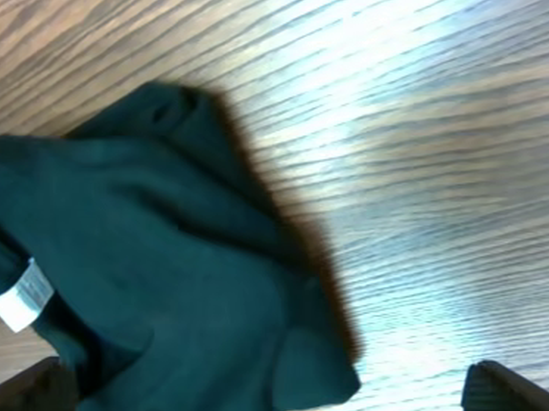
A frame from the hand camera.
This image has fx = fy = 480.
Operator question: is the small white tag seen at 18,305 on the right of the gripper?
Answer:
Nope.
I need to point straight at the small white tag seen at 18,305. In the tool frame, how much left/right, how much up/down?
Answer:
Shift 5.7 inches to the left and 3.7 inches down.
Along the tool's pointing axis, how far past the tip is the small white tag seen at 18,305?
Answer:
Around 6.0 inches to go.
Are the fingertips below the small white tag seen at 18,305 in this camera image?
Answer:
Yep.
